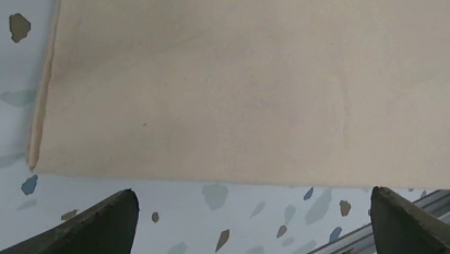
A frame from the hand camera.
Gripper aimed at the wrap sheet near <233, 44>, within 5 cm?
Yep

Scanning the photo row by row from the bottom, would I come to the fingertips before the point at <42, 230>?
Nope

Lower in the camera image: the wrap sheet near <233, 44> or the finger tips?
The finger tips

